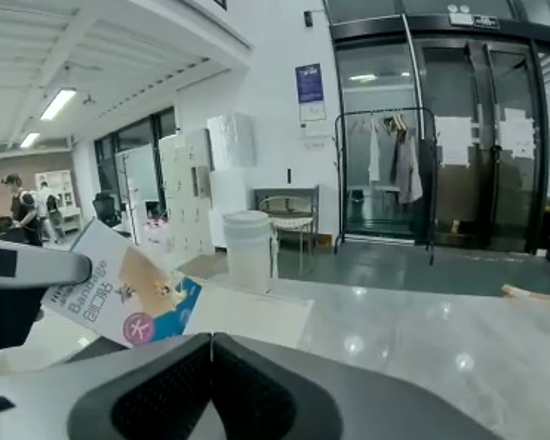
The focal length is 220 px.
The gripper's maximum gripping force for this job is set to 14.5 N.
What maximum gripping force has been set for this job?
The maximum gripping force is set to 14.5 N.

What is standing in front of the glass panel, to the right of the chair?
A clothes rack with garments

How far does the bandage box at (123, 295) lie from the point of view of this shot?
0.15 m

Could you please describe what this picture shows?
The picture shows a gripper's view of a bright indoor workspace, with a bandage box near a pale surface in the foreground and lockers, a chair, a clothes rack, glass doors and a person in the background.

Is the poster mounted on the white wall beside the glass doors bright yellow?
No, the poster on the wall is mainly purple.

